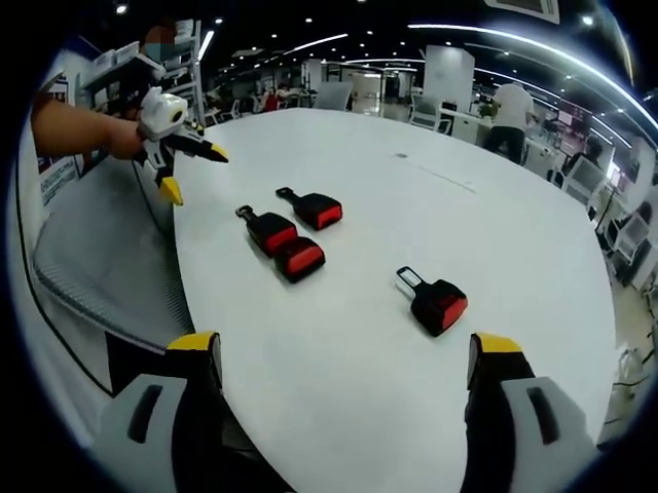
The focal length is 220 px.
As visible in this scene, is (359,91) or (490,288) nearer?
(490,288)

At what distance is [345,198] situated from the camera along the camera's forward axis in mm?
412

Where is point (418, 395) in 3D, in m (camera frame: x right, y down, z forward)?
(0.075, 0.135, 0.151)

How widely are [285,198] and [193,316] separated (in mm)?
270

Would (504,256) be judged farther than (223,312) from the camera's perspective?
Yes

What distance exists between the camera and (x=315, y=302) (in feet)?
0.77

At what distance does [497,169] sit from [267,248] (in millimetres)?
944

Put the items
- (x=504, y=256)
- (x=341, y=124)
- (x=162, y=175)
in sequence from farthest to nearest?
(x=341, y=124)
(x=504, y=256)
(x=162, y=175)

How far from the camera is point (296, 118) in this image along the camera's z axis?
109.9 cm

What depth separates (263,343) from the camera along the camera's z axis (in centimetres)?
19.3

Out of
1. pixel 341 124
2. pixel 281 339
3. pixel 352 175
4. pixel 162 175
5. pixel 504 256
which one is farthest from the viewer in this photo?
pixel 341 124

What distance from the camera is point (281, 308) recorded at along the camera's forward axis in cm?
22.7

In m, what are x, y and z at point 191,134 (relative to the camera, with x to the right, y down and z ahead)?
(-0.250, -0.195, 0.284)

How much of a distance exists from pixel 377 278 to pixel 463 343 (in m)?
0.13

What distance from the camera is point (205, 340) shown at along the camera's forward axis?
0.08 meters

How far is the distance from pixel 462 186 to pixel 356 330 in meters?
0.50

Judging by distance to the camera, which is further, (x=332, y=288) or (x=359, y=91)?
(x=359, y=91)

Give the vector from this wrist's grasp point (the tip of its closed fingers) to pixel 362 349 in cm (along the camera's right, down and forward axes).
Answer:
(2.2, 3.8, 6.6)

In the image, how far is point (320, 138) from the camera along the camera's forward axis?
743 mm

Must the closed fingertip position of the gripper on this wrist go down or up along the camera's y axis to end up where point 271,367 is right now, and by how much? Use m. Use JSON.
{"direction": "down", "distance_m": 0.051}

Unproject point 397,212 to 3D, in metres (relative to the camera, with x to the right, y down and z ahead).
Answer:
(0.113, -0.061, 0.382)

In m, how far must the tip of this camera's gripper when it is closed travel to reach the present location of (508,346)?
0.10

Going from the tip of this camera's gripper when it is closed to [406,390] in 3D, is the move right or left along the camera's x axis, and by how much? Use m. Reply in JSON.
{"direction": "right", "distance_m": 0.060}

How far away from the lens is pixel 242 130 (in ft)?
3.15

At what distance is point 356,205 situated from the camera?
1.290 ft

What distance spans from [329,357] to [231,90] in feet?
15.98

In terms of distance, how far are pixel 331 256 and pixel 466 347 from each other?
0.668 feet
